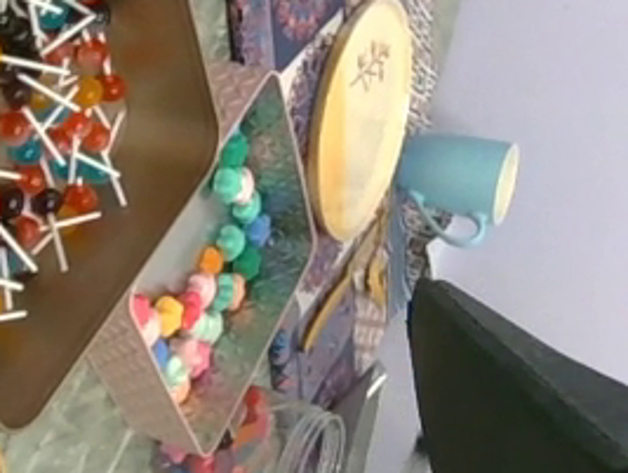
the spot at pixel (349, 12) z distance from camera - 0.721m
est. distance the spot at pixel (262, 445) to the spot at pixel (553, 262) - 0.526m
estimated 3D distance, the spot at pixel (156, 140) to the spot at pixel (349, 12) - 0.315m
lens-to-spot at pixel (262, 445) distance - 0.578m
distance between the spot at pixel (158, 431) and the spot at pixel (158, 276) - 0.091m
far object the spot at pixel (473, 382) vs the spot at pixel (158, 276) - The spot at pixel (158, 276)
